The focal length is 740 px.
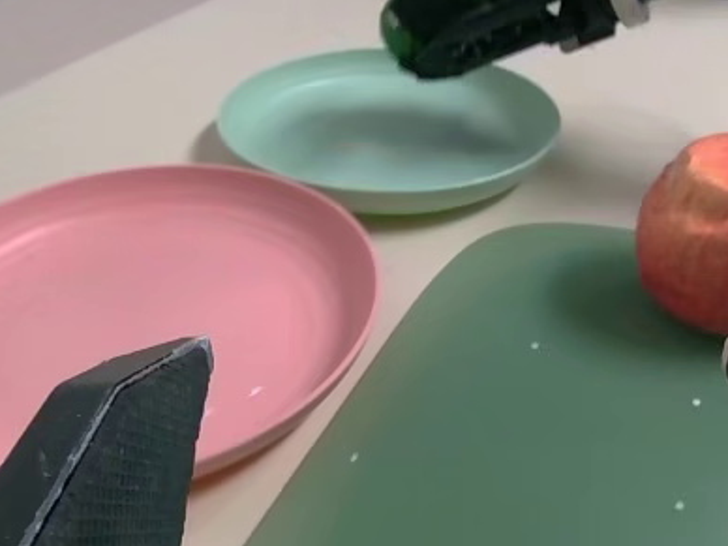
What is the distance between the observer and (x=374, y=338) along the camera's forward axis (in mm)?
299

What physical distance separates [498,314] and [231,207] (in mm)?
141

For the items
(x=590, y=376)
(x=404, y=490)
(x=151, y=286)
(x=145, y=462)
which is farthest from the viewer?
(x=151, y=286)

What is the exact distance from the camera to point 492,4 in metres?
0.37

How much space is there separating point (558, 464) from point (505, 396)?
0.114 ft

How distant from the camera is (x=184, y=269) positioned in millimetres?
331

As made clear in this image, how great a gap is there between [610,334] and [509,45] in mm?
170

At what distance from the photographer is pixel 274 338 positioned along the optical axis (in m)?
0.29

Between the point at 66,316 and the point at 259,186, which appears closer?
the point at 66,316

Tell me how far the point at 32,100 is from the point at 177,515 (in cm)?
48.1

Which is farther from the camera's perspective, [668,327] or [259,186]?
[259,186]

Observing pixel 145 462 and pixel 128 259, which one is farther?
pixel 128 259

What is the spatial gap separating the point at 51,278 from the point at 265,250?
0.303 ft

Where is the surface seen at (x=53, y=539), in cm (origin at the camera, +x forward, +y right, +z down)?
(6.1, -2.6, 2.2)

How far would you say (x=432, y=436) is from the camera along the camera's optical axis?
10.01 inches

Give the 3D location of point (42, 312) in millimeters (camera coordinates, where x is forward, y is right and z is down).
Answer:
(309, -131, 16)

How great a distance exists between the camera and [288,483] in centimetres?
24.0

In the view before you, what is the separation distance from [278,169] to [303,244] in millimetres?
76

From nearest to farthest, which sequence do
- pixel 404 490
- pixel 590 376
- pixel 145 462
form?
pixel 145 462 < pixel 404 490 < pixel 590 376

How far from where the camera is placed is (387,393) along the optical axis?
0.889ft

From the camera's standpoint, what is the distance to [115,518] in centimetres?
7.2

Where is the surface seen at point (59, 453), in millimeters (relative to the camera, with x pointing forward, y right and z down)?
(67, -27, 16)

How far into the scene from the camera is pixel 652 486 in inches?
9.16
